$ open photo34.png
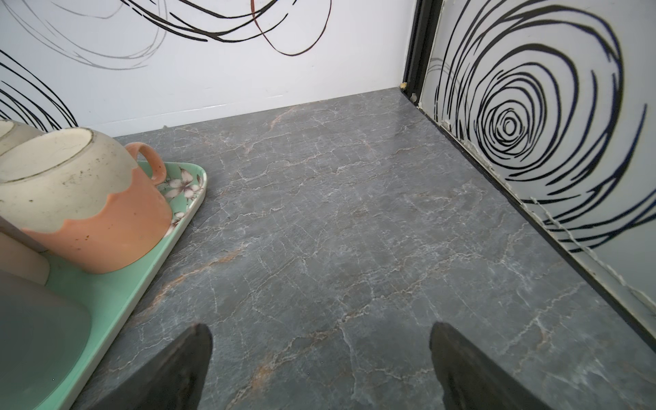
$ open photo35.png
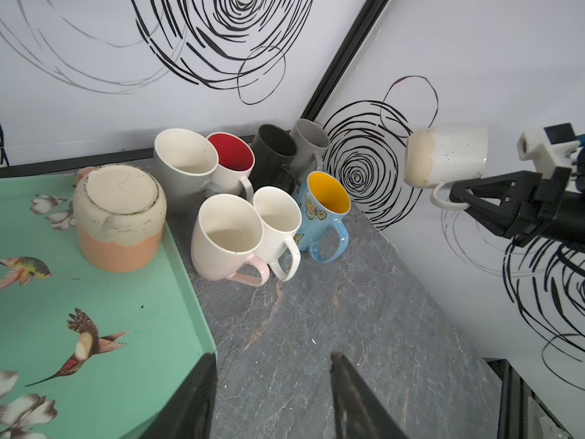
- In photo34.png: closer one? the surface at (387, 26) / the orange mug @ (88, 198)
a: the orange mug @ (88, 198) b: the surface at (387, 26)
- a
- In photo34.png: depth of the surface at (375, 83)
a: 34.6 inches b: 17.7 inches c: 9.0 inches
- b
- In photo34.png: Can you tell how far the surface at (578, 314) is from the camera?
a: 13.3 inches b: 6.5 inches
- b
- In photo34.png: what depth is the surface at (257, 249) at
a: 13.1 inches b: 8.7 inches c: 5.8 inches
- b
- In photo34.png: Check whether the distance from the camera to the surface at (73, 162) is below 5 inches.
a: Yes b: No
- b
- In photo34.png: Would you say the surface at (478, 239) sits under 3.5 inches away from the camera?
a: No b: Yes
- a
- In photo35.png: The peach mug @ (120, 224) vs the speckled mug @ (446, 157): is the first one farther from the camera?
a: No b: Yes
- a
